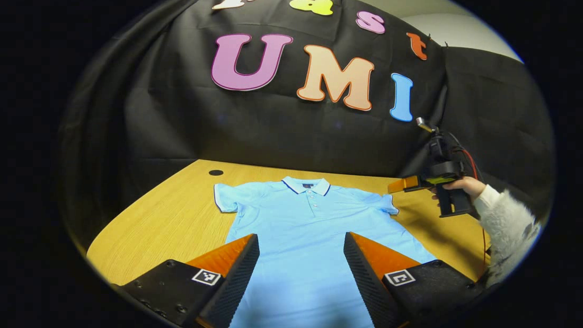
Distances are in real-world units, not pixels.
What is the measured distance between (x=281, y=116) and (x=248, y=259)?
57.9cm

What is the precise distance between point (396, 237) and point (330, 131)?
1.635ft

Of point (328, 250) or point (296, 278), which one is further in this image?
point (328, 250)

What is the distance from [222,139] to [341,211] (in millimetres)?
515

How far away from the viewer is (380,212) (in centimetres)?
37.7

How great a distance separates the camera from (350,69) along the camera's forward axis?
561 millimetres

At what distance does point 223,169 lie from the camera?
1.887 feet

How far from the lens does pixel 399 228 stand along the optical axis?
30.1 centimetres

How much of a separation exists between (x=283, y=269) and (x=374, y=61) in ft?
2.787

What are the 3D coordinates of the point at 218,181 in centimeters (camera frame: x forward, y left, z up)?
(47.1, 22.0, -5.8)

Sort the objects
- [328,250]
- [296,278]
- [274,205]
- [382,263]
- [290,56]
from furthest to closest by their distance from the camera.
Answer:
[290,56], [274,205], [328,250], [296,278], [382,263]

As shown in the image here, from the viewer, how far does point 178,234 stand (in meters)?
0.219

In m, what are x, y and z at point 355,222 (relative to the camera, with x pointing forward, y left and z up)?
(0.330, -0.137, -0.145)

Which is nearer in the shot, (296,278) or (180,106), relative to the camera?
(296,278)

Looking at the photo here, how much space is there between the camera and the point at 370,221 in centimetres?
33.5

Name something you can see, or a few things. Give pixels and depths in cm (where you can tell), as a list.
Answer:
- fuzzy white sleeve (505, 220)
- light-blue short-sleeved polo shirt (304, 236): 27.4 cm
- yellow wooden bench (177, 215): 26.8 cm

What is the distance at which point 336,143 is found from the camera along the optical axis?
0.665 metres

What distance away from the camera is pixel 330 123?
0.636 meters
